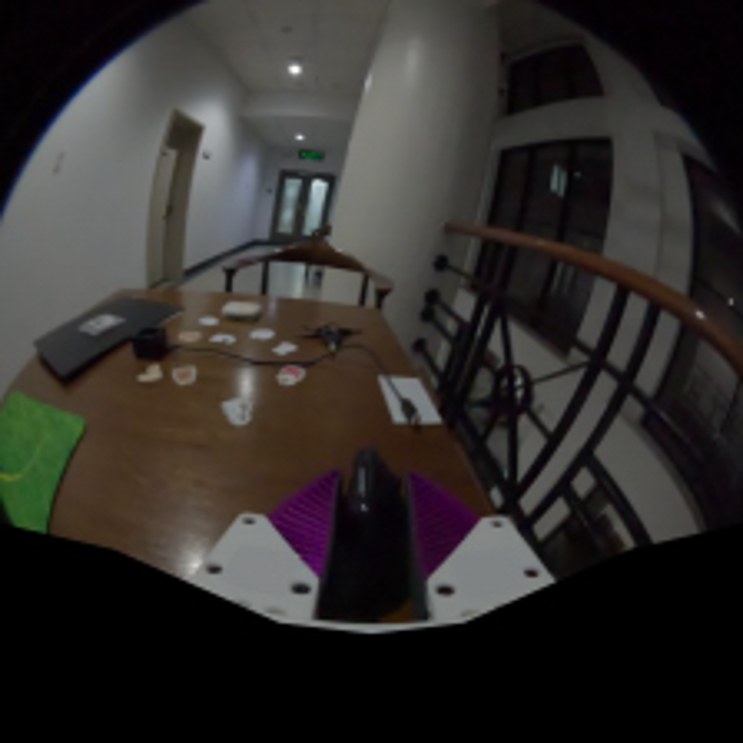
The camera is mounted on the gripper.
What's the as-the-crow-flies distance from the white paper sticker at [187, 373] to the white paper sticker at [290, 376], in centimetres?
13.5
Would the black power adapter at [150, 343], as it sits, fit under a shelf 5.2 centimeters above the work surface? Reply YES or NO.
YES
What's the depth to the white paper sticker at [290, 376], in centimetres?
35.6
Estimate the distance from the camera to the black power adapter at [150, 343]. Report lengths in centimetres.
30.2
